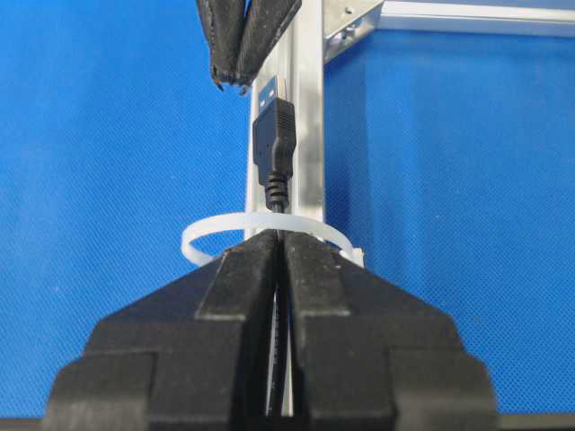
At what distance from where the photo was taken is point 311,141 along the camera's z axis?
8.90 inches

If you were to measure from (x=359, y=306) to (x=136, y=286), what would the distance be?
5.80 inches

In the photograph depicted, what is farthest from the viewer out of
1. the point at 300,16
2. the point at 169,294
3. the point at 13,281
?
the point at 300,16

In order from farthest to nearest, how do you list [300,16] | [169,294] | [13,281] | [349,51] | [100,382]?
[349,51] → [300,16] → [13,281] → [169,294] → [100,382]

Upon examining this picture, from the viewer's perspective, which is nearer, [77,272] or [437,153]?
[77,272]

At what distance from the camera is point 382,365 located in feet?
0.27

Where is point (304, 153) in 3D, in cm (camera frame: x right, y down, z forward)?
(0.8, -2.7, 22.4)

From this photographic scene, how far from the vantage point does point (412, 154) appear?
0.26 m

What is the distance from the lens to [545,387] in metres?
0.22

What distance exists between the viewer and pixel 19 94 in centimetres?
26.9

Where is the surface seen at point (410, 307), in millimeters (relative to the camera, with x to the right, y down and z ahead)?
(21, 14, 99)

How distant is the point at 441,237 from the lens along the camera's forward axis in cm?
24.1

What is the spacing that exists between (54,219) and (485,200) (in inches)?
7.15

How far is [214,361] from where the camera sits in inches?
3.30

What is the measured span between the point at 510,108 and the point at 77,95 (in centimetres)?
20.1

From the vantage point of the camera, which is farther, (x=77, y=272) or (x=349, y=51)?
(x=349, y=51)

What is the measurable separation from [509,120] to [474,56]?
1.54 inches

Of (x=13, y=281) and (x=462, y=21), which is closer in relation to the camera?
(x=13, y=281)

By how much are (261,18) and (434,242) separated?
0.447 ft

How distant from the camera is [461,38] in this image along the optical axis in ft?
0.95

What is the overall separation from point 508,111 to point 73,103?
20.1cm

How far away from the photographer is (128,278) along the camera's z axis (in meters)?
0.23

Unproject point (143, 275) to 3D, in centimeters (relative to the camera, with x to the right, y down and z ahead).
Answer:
(-5.6, 2.0, 23.1)
